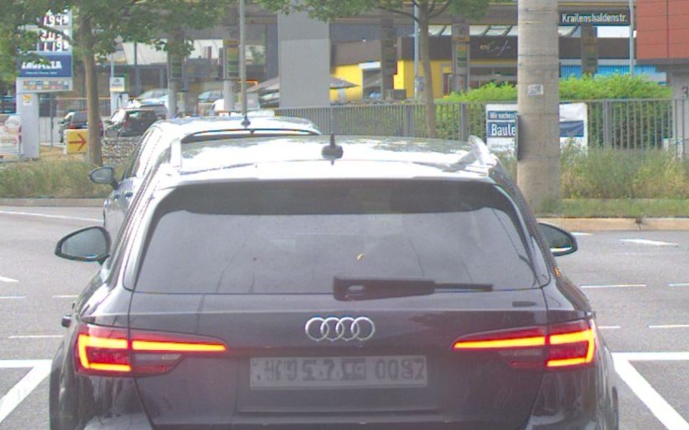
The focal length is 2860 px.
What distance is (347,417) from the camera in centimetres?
808

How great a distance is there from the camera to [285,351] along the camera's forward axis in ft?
26.5

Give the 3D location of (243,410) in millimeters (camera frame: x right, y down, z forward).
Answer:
(-285, 551, 8142)

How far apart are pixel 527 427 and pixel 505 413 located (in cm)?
8

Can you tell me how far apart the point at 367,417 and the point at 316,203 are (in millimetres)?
731

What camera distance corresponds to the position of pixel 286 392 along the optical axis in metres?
8.13

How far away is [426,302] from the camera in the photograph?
26.7 ft

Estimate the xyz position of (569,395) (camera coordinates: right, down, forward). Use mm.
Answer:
(640, 511, 8138)

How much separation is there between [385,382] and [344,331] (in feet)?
0.63

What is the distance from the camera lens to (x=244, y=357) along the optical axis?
8075 millimetres

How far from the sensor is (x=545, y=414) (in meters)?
8.09

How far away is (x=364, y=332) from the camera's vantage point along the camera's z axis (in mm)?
8108

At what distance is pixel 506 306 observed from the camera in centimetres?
811

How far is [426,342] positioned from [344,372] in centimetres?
25

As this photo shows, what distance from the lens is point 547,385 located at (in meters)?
8.13

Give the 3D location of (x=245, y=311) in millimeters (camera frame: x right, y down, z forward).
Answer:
(-279, 269, 8094)
